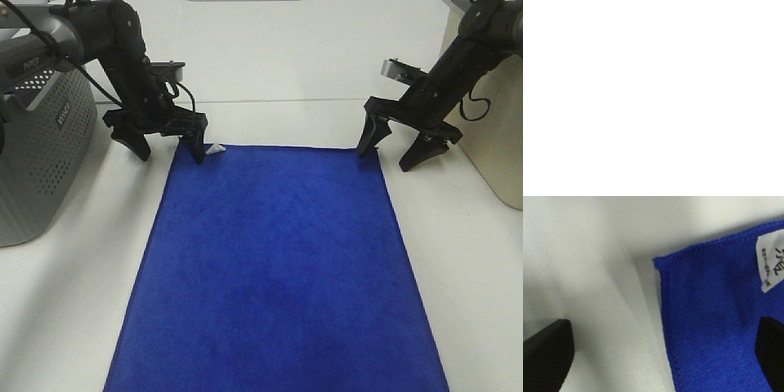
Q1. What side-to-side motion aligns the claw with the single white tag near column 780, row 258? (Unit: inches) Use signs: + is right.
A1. +2.3

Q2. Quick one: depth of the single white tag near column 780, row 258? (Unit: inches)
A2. 4.8

